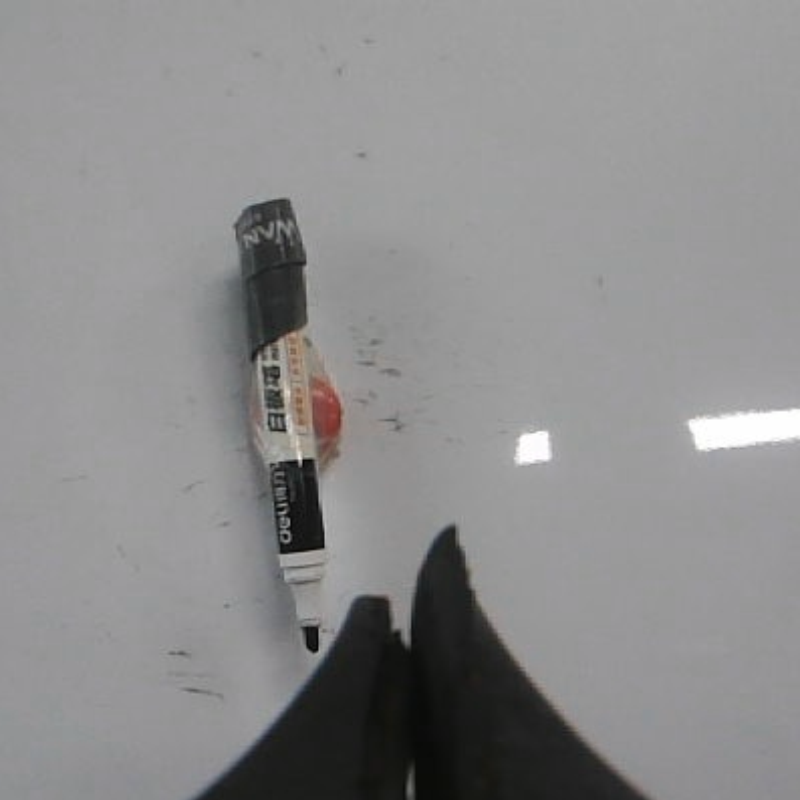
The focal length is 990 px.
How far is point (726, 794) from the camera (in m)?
0.31
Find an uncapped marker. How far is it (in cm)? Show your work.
Location: (287, 452)
Edges: (266, 202), (307, 648)
Apparent span = √((307 - 266)² + (648 - 202)²) = 448 px
True span ≈ 14.1 cm
Depth = focal length × true span / apparent span = 990 × 14.1 / 448 = 31.2 cm
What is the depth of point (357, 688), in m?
0.10
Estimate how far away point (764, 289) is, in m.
0.33
